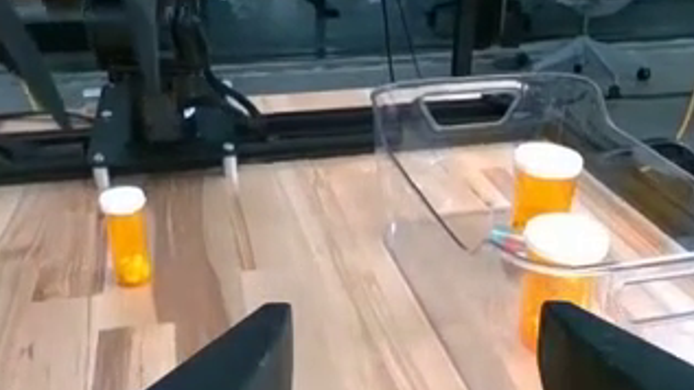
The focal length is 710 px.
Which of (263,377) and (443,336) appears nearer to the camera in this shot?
(263,377)

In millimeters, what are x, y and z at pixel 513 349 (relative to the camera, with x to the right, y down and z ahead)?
(96, 89, 406)

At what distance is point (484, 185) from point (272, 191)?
177mm

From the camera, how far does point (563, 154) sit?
484 millimetres

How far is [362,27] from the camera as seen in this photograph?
12.067 feet

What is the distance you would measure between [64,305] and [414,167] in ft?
1.02

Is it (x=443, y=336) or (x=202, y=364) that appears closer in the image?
(x=202, y=364)

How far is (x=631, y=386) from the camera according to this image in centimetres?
7.6

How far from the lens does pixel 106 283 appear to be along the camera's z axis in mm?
464

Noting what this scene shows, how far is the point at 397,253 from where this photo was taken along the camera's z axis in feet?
1.64

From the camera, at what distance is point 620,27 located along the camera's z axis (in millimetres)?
3588

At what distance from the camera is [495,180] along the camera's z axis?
0.60m

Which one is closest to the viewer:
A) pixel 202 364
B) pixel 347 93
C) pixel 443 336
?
pixel 202 364

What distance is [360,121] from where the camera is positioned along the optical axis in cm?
69.1

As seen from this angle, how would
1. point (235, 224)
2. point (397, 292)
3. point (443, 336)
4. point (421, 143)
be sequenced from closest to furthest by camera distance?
point (443, 336) → point (397, 292) → point (235, 224) → point (421, 143)

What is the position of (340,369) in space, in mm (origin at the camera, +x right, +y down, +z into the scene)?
(-3, 96, 390)

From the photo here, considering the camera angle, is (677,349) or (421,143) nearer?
(677,349)

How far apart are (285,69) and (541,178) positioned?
10.464 ft

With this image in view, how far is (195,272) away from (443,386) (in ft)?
0.62

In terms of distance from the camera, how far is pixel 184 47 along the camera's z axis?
56.6cm

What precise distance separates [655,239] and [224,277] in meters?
0.30

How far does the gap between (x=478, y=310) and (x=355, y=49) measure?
11.069 ft

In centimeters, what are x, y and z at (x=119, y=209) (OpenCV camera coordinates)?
(-13.9, 0.9, 43.7)
